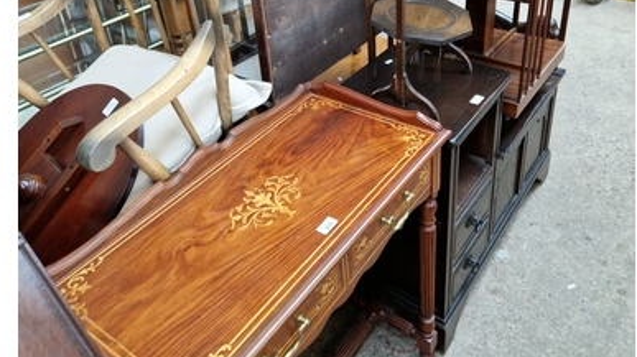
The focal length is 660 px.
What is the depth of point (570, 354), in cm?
144.9
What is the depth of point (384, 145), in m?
1.158
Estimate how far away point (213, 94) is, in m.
1.233
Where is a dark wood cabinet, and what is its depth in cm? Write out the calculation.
Location: (468, 181)
Edge pixels: (441, 349), (497, 69)
Size in the image = sqrt((497 - 441)^2 + (349 - 69)^2) = 286 px
Actual size ≈ 64.0 cm
Distance from the camera = focal length * actual size / size in the image = 660 * 64.0 / 286 = 147.7 cm
